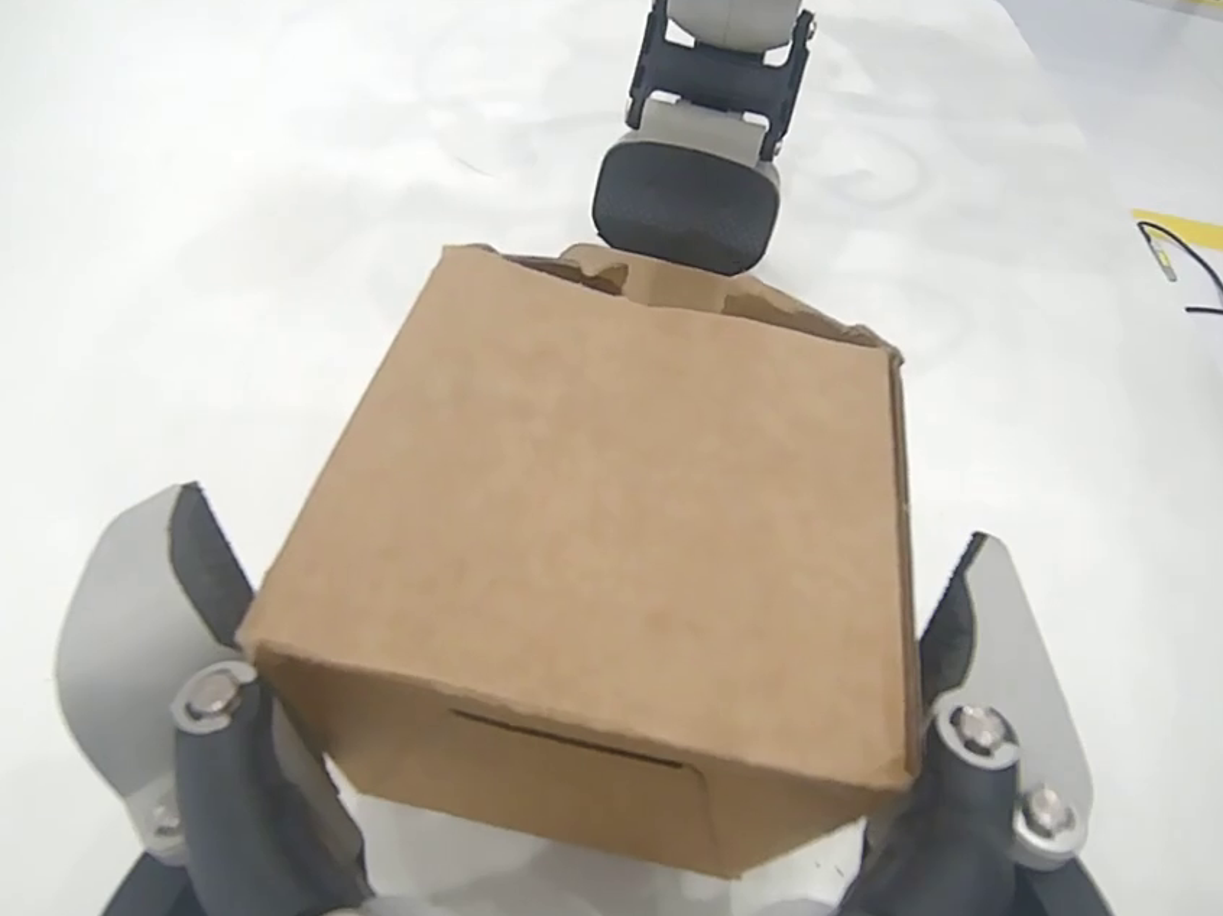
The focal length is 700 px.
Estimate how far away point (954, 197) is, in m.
0.302
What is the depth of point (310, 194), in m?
0.254
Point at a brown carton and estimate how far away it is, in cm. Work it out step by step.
Position in the image: (593, 575)
Edge pixels: (316, 484), (910, 616)
Size in pixels = √((910 - 316)² + (616 - 484)²) = 608 px
Physical size ≈ 7.8 cm
Depth = focal length · physical size / size in pixels = 700 · 7.8 / 608 = 9.0 cm
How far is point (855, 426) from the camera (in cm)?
10.4
